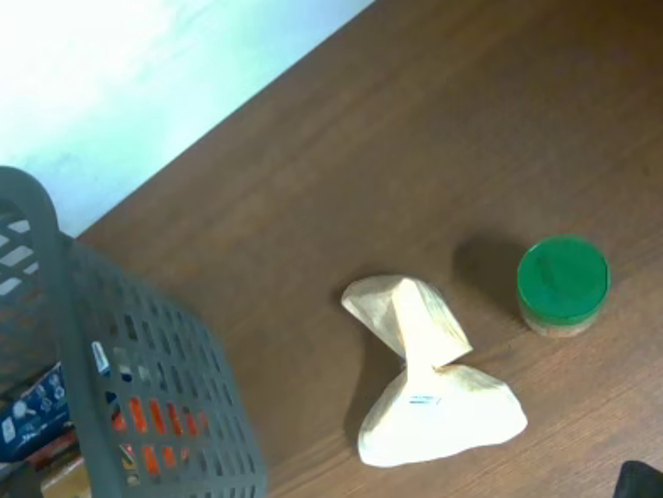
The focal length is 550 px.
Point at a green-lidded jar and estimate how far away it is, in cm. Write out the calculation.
Location: (565, 276)
Opposite edges: (518, 286), (609, 286)
Span in the image = 609 - 518 = 91 px
True span ≈ 6.4 cm
Depth = focal length * true span / span in the image = 550 * 6.4 / 91 = 38.7 cm
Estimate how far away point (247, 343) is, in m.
0.584
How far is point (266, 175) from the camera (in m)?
0.631
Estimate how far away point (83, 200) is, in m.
0.662
